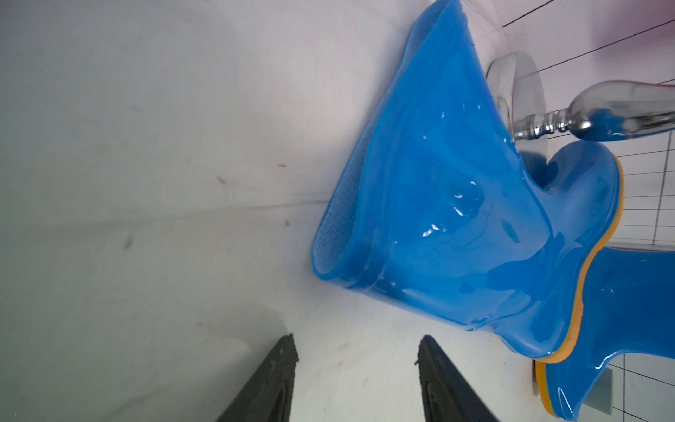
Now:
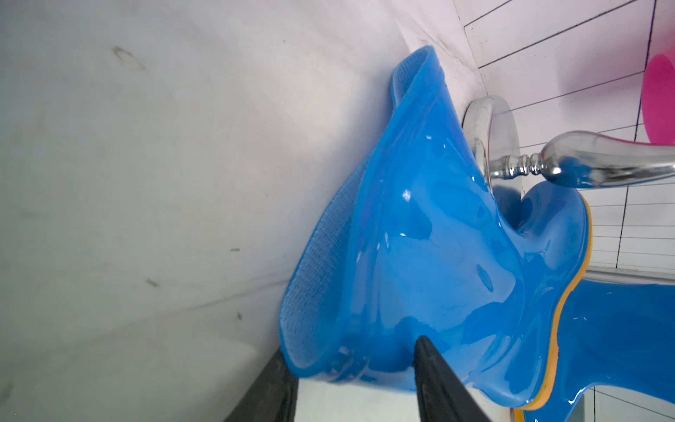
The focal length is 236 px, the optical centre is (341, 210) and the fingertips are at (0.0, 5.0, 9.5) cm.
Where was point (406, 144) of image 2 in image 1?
[423, 86]
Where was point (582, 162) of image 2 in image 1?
[614, 113]
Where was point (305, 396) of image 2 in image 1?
[341, 305]
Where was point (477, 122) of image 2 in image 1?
[501, 79]
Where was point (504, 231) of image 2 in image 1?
[528, 185]
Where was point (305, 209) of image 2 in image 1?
[339, 140]
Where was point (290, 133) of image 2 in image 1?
[324, 69]
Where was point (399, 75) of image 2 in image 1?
[421, 22]
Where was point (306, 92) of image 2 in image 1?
[337, 33]
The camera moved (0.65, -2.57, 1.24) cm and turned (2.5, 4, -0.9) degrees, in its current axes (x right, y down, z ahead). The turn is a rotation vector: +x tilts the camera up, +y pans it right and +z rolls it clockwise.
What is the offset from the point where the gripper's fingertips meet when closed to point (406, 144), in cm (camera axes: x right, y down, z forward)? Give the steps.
Match in image 1: (423, 86)
Lens distortion: small, but non-square pixels can throw off triangulation
Estimated depth ~ 11.6 cm
Right of the camera ~ 3.2 cm
Down from the camera ~ -3.0 cm
From the fingertips = (right, down, depth) - fingertips = (3.2, -3.0, 11.6) - (0.0, 5.0, 9.5) = (3.2, -8.0, 2.1) cm
Between the fingers? no
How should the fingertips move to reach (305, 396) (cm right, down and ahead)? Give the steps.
Match in image 1: (341, 305)
Lens distortion: small
With the camera's turn undone = (341, 305) rotated by (-2.5, -4, 0.9) degrees = (323, 317)
Parallax in y = 317 - 396 = -79 px
Pixels from centre = 317 - 210 = 107 px
Depth = (focal length * move down - pixels from centre * move ahead) / parallax = (236 * (-2.57) - 107 * 1.24) / (-79) = (-606.52 - 132.68) / (-79) = -739.2 / (-79) = 9.4 cm
Right of the camera ~ -1.5 cm
Down from the camera ~ 6.9 cm
From the fingertips = (right, down, depth) - fingertips = (-1.5, 6.9, 9.4) - (0.0, 5.0, 9.5) = (-1.5, 1.9, -0.1) cm
Between the fingers? maybe
